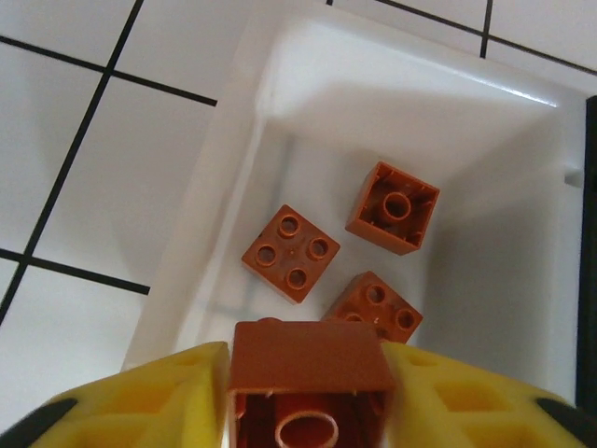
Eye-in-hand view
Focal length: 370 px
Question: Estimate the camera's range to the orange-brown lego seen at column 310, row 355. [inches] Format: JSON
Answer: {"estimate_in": 3.1}

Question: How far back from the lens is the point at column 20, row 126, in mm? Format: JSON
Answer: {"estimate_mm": 175}

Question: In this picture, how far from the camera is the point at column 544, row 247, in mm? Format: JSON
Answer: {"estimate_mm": 119}

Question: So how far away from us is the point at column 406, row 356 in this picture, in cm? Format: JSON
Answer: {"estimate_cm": 8.2}

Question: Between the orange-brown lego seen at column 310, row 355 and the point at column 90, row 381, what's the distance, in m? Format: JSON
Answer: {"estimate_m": 0.125}

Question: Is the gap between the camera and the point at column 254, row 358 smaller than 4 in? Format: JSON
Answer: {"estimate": true}

